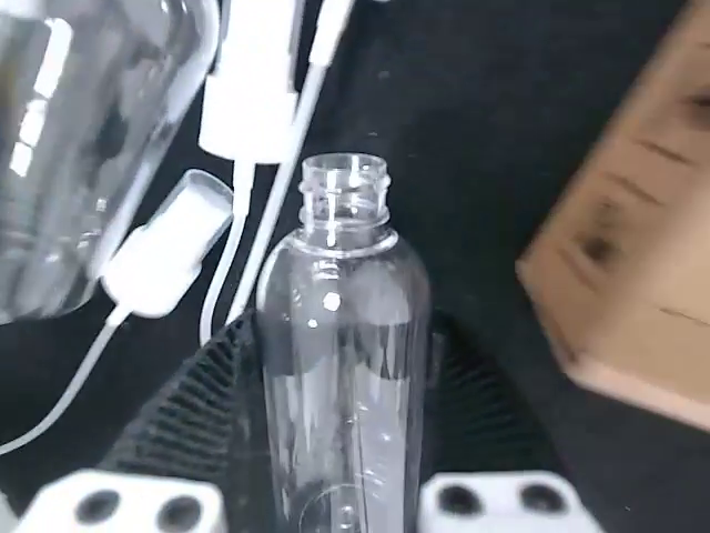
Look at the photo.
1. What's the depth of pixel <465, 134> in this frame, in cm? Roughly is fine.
14
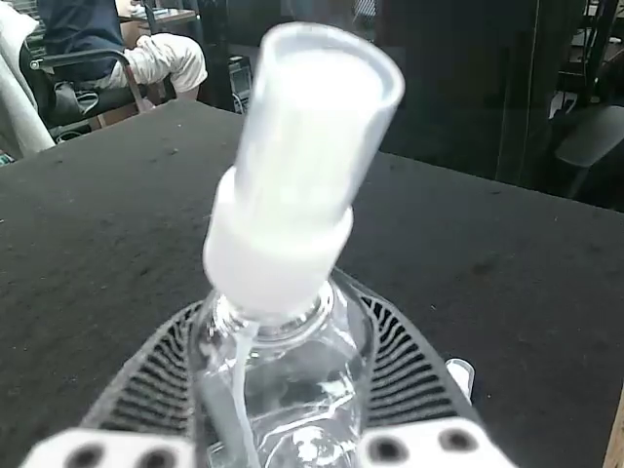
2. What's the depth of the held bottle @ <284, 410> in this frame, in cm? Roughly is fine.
10
